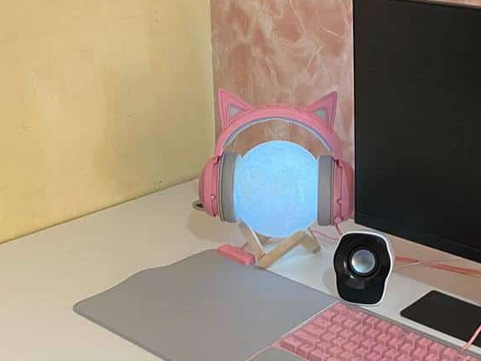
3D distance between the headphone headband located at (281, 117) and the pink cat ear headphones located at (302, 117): 0.03 meters
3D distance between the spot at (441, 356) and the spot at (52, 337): 0.46 meters
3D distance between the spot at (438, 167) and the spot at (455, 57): 0.13 meters
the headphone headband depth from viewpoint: 1.73 meters
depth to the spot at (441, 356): 1.53 meters
